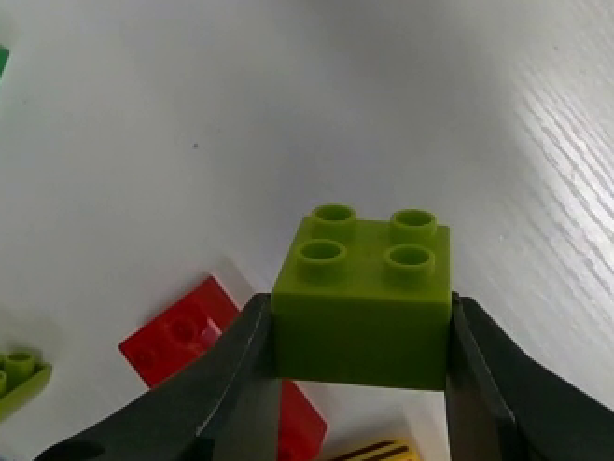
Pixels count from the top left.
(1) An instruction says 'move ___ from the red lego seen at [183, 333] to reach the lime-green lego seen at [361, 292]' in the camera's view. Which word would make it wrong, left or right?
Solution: left
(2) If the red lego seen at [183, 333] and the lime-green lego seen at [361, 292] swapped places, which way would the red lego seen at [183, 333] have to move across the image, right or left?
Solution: right
